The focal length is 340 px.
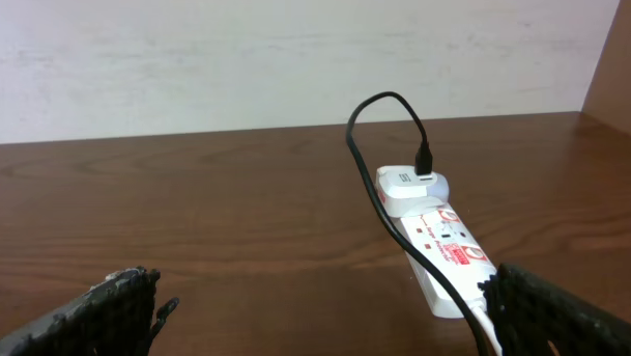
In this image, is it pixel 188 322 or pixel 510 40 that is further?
pixel 510 40

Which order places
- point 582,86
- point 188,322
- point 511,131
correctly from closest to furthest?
point 188,322
point 511,131
point 582,86

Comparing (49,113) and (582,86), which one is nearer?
(49,113)

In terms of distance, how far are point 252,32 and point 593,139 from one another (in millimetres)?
575

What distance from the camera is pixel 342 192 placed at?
1.415 ft

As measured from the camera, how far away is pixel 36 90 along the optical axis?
1.796ft

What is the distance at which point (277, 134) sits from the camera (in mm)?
590

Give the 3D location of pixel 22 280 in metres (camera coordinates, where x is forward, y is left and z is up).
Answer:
(0.322, 0.283, -0.099)

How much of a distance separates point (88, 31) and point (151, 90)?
0.390 feet

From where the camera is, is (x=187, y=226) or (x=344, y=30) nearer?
(x=187, y=226)

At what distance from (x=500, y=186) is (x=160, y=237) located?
1.378ft

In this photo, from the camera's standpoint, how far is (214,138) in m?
0.585

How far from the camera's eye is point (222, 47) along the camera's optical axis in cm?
53.6

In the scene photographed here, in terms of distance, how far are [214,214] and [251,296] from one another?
13.6cm

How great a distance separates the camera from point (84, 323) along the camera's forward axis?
0.070 metres

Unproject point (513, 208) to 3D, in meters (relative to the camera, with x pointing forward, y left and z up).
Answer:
(0.394, -0.233, -0.035)

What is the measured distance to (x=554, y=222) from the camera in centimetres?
36.8

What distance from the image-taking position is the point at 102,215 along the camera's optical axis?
40.7 centimetres

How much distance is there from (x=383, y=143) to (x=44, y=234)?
1.535ft

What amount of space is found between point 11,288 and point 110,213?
11.7 cm

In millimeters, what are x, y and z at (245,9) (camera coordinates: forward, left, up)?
(512, 108, 258)

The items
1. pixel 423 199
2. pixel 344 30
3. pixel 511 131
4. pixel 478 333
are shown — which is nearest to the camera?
pixel 478 333

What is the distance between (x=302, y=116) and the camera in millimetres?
607
